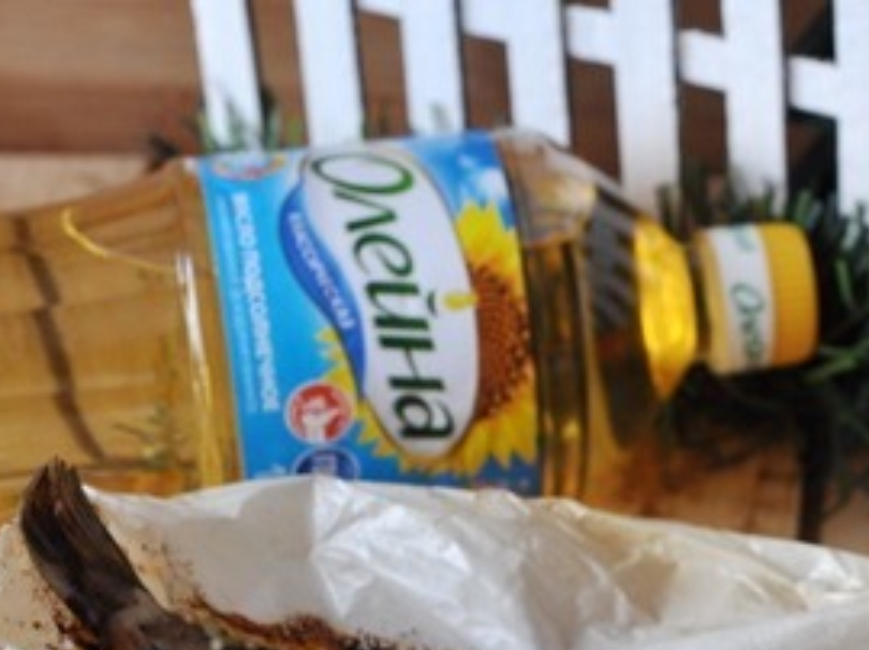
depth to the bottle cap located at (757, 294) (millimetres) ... 857
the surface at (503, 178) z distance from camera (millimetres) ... 831
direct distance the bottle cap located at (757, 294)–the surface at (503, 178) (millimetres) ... 62
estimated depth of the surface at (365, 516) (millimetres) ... 783
